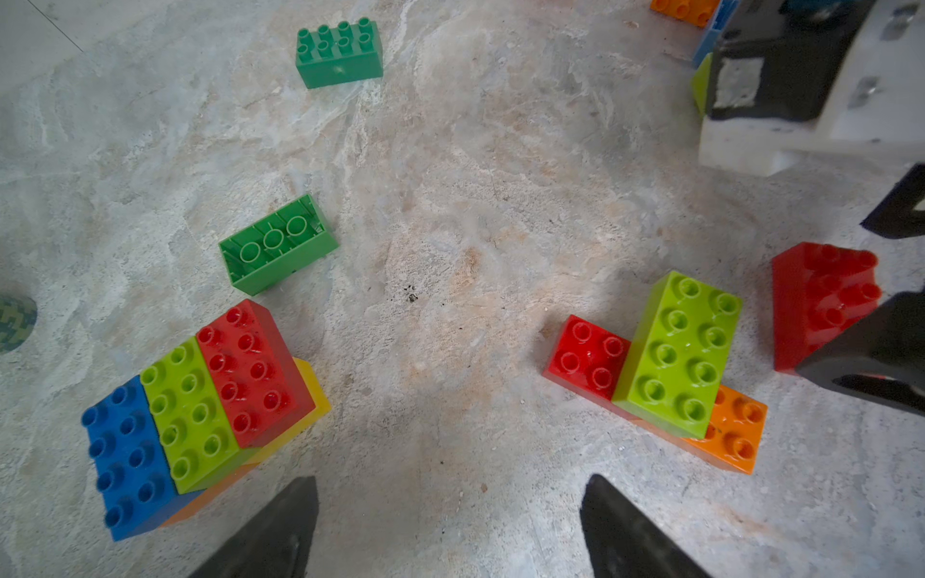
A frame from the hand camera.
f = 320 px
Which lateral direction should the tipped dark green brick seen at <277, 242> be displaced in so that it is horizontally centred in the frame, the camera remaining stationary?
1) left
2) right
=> 2)
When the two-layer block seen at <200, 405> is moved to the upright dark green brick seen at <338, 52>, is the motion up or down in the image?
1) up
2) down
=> 1)
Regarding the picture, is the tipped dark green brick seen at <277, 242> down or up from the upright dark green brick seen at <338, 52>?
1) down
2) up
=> 1)
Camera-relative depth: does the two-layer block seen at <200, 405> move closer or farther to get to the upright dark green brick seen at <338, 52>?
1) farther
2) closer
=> 1)
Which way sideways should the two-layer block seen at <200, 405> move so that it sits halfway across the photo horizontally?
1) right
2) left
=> 1)
